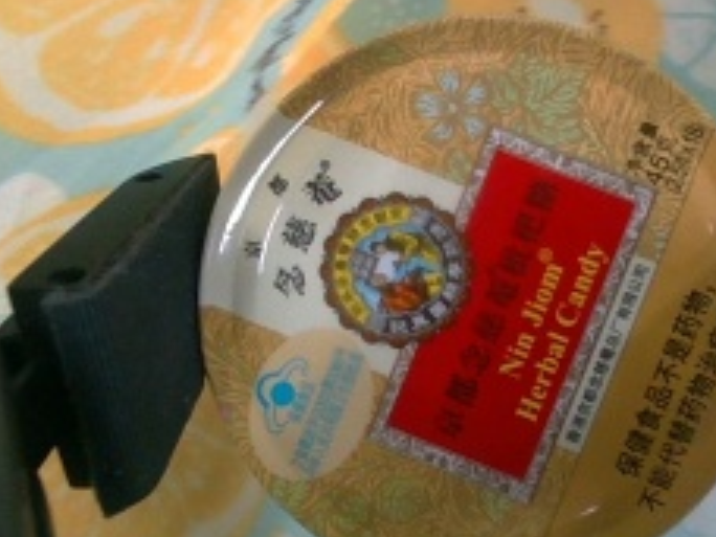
How far does the round gold tin at pixel (485, 312) sit from pixel (105, 325)? No need to be exact. -> They're about 39 mm apart.
Which of these two is further from the camera: the round gold tin at pixel (485, 312), pixel (86, 127)? -> Pixel (86, 127) is further away.
If I'm looking through this camera, how far away is pixel (654, 368)? No need to be exact. -> The depth is 74 mm.
So how far is pixel (117, 265) from pixel (86, 127)? No need to be exact. -> About 76 mm, straight-line.
Would pixel (485, 233) be farther from the viewpoint than pixel (89, 183)? Write 1 for yes and 0 for no. -> 0
Let me check the distance from pixel (89, 183) to pixel (654, 368). No need to be exact. -> ~108 mm
